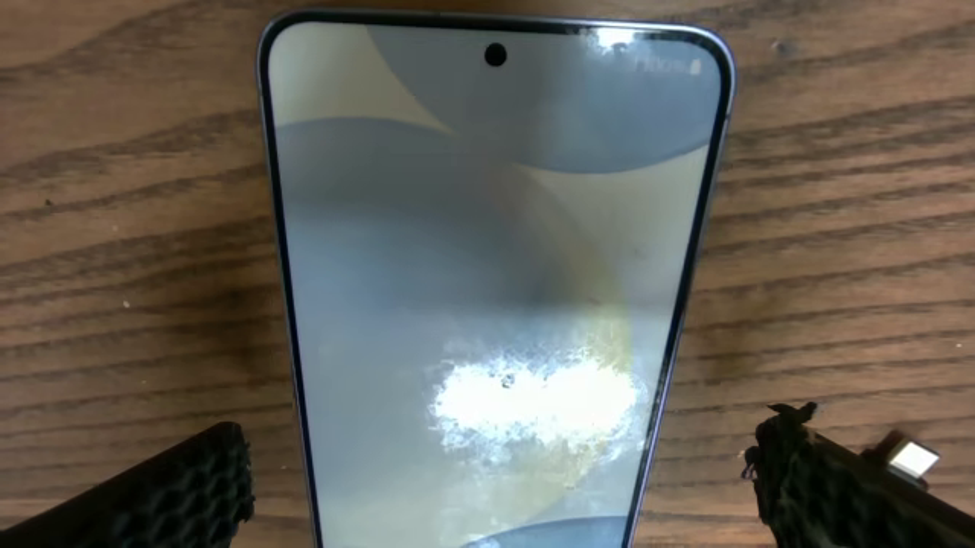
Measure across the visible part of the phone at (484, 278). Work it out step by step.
Physical span ≈ 7.6 cm
Endpoints: (284, 278), (692, 278)
Span in the image = 692 − 284 = 408 px
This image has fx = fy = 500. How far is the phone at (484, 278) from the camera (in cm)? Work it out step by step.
Depth = focal length × physical span ÷ span in the image = 500 × 7.6 ÷ 408 = 9.3 cm
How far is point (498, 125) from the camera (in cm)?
8.0
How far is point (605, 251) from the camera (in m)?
0.089
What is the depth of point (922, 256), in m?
0.097
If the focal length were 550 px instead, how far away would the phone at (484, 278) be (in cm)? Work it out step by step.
Depth = focal length × physical span ÷ span in the image = 550 × 7.6 ÷ 408 = 10.2 cm
